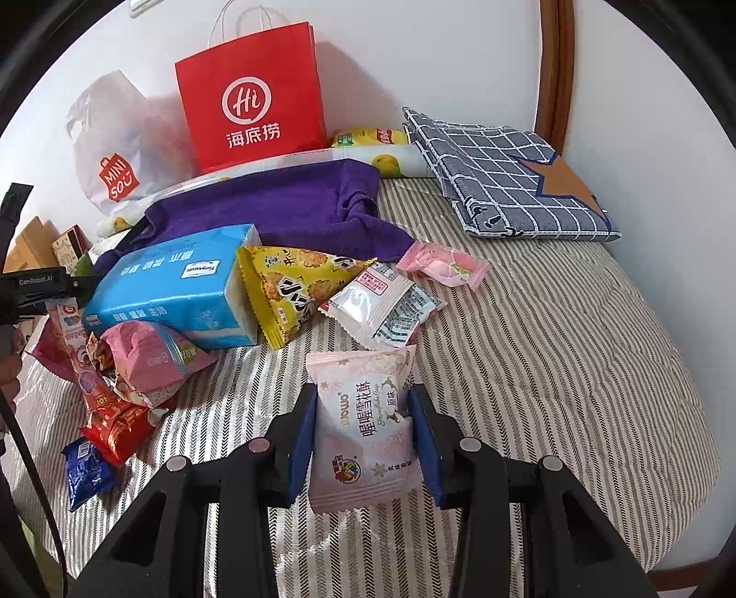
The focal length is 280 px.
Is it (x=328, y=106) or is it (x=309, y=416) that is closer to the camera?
(x=309, y=416)

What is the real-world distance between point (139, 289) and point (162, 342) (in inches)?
2.05

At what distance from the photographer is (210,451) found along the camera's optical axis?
13.8 centimetres

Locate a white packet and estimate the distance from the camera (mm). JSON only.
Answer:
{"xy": [381, 308], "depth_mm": 183}

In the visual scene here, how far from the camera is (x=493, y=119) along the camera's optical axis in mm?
439

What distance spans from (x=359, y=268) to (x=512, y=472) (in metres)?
0.16

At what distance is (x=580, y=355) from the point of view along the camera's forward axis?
16.8cm

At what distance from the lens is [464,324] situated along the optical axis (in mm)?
197

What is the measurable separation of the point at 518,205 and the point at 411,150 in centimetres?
19.6

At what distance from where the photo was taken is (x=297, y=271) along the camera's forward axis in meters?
0.17

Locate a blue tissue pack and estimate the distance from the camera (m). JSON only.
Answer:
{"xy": [180, 285], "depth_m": 0.153}

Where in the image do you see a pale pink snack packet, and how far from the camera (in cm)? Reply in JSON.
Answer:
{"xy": [366, 428], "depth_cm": 9.6}

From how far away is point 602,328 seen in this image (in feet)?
0.61

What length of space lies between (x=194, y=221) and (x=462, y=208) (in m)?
0.36

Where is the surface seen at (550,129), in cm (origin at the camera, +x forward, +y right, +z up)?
(40.3, 40.3, 41.1)

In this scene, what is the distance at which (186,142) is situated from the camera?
15.41 inches

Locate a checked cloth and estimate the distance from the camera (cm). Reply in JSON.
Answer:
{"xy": [505, 180], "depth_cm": 31.0}

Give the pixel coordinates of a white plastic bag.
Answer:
(115, 143)

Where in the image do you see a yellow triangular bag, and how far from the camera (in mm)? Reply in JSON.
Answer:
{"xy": [299, 285], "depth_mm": 177}

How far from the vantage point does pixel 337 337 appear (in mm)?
195

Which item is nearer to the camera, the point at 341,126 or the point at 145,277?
the point at 145,277

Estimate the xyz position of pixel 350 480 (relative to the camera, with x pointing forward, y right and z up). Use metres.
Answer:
(0.089, -0.005, -0.057)

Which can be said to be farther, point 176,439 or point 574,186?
point 574,186
